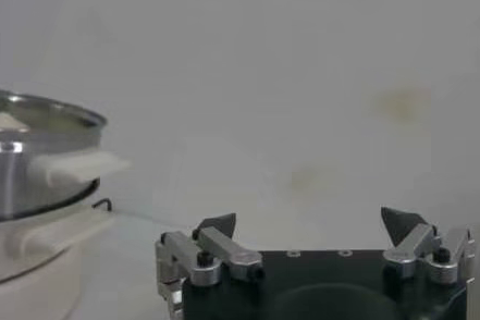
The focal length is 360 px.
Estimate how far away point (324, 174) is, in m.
0.705
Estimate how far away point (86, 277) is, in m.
0.478
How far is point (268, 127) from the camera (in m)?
0.699
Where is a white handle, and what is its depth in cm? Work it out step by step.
Location: (72, 168)
Endpoints: (28, 173), (128, 161)
Apparent size = sqrt((128 - 28)**2 + (173 - 161)**2) = 101 px
Real size ~ 8.9 cm
Distance from the camera = focal length * real size / apparent size = 360 * 8.9 / 101 = 31.7 cm
